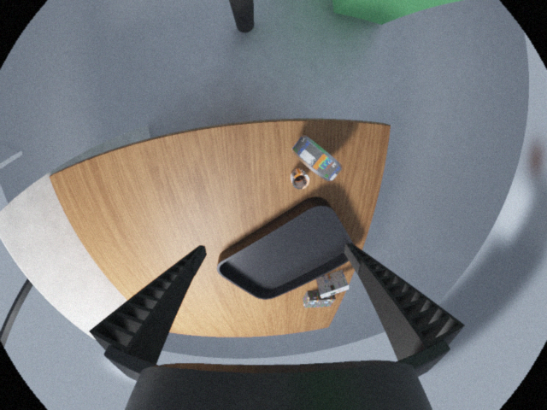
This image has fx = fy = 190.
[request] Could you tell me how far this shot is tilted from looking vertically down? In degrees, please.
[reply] 32°
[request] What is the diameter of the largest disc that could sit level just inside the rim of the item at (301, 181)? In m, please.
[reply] 0.025 m
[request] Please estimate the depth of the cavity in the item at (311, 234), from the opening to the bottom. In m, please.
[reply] 0.031 m
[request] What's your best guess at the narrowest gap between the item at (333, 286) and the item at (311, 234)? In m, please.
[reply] 0.048 m
